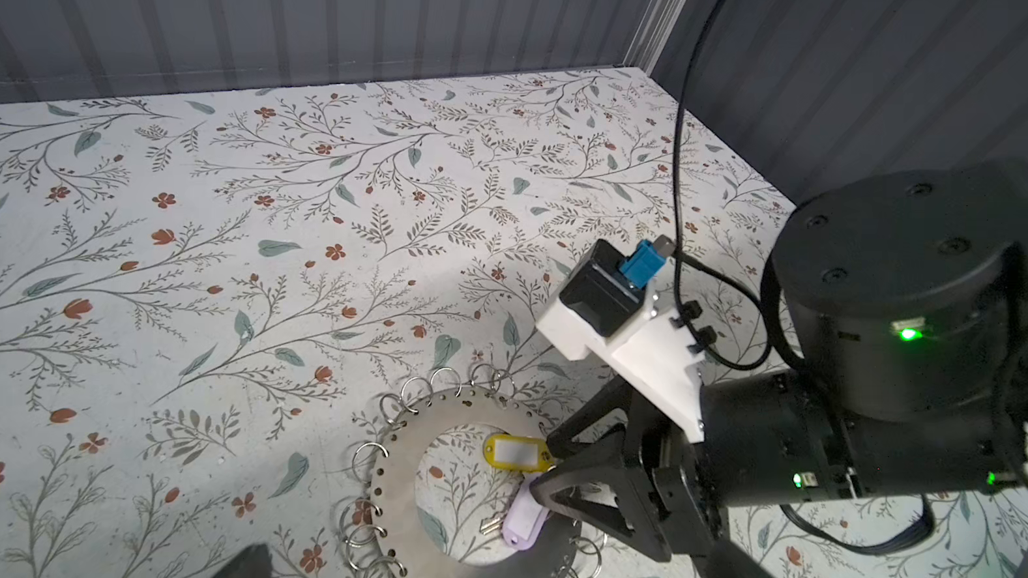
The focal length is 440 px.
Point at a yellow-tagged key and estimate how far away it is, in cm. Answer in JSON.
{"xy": [518, 454], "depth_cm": 30.4}
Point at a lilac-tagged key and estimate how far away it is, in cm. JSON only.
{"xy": [527, 514], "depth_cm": 28.4}
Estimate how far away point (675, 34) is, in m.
0.736
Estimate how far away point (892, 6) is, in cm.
51.1
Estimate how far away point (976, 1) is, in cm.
45.9
